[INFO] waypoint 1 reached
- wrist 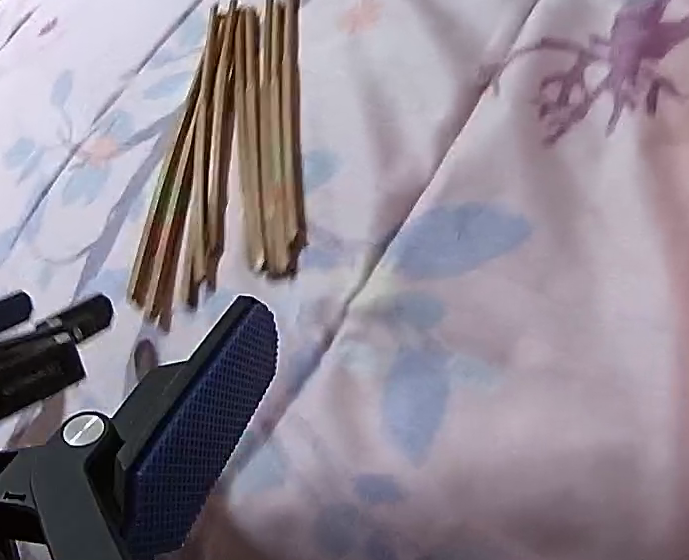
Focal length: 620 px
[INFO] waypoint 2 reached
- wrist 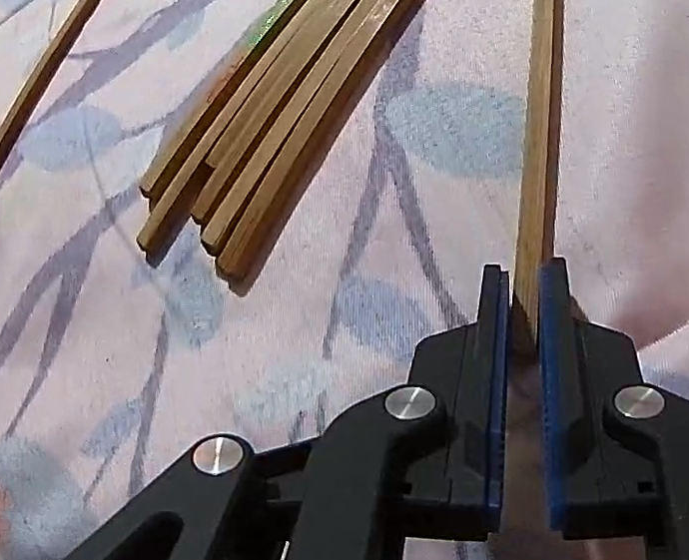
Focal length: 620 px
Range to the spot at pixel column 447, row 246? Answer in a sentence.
That's 13.9cm.

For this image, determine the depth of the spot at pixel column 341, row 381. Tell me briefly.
Roughly 13.7cm from the viewpoint.

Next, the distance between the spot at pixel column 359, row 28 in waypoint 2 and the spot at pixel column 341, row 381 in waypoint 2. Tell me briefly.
~9.9cm

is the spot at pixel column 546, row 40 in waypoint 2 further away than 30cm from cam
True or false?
False

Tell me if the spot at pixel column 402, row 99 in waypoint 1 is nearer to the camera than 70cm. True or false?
True

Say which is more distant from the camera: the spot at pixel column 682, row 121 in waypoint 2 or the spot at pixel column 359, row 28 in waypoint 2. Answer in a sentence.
The spot at pixel column 359, row 28 in waypoint 2 is the more distant one.

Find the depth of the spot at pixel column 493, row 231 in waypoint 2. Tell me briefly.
Estimated at 13.5cm.

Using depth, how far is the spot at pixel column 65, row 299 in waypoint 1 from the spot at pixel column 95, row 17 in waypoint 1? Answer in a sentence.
It comes to 27.2cm.

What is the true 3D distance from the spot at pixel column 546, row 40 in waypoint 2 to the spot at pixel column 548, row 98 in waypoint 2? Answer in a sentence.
The distance is about 1.9cm.

